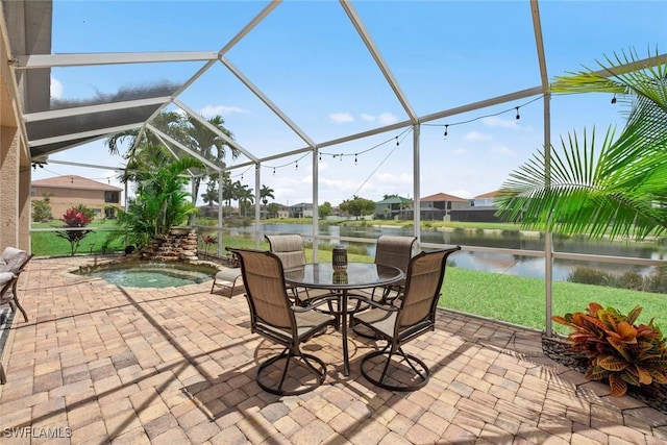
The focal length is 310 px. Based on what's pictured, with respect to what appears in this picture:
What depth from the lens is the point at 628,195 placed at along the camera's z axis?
7.23ft

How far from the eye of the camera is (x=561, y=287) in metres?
4.09

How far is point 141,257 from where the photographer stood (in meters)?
9.31

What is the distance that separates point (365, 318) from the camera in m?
2.84

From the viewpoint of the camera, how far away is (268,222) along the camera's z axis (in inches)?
338

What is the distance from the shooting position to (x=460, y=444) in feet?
6.41

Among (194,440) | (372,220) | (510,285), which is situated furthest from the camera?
(372,220)

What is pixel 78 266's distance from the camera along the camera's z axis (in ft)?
27.0

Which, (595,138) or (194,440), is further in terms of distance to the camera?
(595,138)

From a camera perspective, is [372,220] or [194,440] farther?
[372,220]

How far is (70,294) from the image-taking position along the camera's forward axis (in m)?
5.34

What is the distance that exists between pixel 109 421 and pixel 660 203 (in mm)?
4079

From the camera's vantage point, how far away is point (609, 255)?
3.35 metres

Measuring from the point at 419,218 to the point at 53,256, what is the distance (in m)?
10.9

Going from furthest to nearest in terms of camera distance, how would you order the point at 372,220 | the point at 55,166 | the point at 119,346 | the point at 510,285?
1. the point at 55,166
2. the point at 372,220
3. the point at 510,285
4. the point at 119,346

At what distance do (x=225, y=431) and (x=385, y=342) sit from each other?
1.97 meters

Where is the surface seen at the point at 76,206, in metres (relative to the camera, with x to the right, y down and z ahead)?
(-8.25, -0.50, 9.91)

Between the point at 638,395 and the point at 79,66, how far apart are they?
7.06 metres

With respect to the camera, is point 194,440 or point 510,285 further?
point 510,285

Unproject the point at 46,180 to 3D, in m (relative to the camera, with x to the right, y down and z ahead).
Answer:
(-8.66, -1.26, 9.32)

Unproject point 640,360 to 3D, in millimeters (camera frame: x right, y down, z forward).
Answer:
(2531, 1134, 2547)

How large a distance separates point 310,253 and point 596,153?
5736 millimetres

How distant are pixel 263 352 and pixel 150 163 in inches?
366
